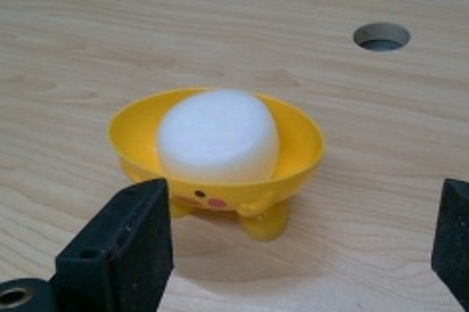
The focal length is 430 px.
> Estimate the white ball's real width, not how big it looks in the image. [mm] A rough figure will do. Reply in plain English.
63 millimeters, roughly.
